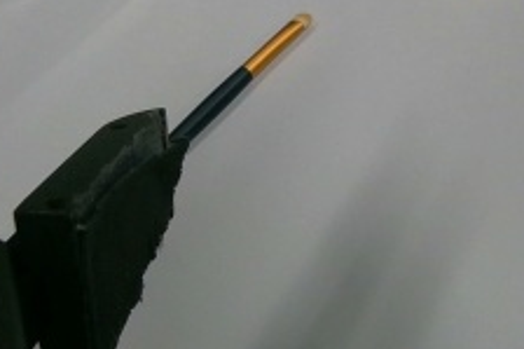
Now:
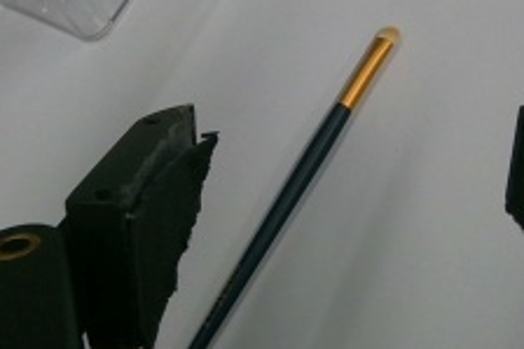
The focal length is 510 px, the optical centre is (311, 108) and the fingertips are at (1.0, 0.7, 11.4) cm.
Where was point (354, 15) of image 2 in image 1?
[275, 1]
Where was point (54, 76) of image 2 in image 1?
out of view
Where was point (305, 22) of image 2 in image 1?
[229, 2]
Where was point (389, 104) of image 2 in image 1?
[294, 77]
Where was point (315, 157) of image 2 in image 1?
[207, 110]
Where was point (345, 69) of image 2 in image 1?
[259, 42]
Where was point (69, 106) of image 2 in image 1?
out of view
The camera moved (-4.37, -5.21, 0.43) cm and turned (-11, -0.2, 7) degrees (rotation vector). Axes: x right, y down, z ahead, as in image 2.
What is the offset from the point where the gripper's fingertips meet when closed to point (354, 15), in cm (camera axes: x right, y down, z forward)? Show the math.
In image 1: (275, 1)
Lens distortion: small
With the camera's turn undone = (275, 1) rotated by (11, 0.2, -7) degrees = (255, -101)
Disparity in y = -101 − 15 = -116 px
Pixels from centre = -101 − 108 = -209 px
Depth = (focal length × move down − pixels from centre × move ahead) / disparity = (510 × (-5.21) − (-209) × 0.43) / (-116) = (-2657.1 − (-89.87)) / (-116) = -2567.23 / (-116) = 22.1 cm
Right of the camera = (x − centre x) × depth / focal length = (354 − 311) × 22.1 / 510 = 1.9 cm
Down from the camera = (y − centre y) × depth / focal length = (15 − 108) × 22.1 / 510 = -4.0 cm
From the fingertips = (right, down, depth) − fingertips = (1.9, -4.0, 22.1) − (1.0, 0.7, 11.4) = (0.9, -4.7, 10.7) cm
Between the fingers? no
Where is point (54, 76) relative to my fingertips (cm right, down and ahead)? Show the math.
In image 1: out of view, so can't triangulate
Estimated depth ≈ 21.8 cm
Right of the camera = (x − centre x) × depth / focal length = (54 − 311) × 21.8 / 510 = -11.0 cm
Down from the camera = (y − centre y) × depth / focal length = (76 − 108) × 21.8 / 510 = -1.4 cm
From the fingertips = (right, down, depth) − fingertips = (-11.0, -1.4, 21.8) − (1.0, 0.7, 11.4) = (-12.0, -2.1, 10.4) cm
Between the fingers? no
